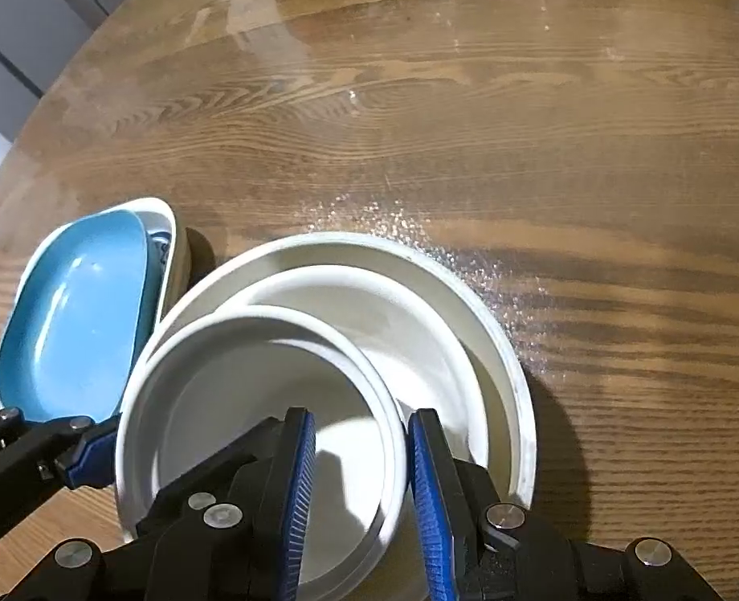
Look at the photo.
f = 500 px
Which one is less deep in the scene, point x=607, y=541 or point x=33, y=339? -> point x=607, y=541
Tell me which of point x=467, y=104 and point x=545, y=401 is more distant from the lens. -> point x=467, y=104
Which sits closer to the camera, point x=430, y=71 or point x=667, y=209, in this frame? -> point x=667, y=209
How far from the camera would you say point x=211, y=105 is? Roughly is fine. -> 317 mm
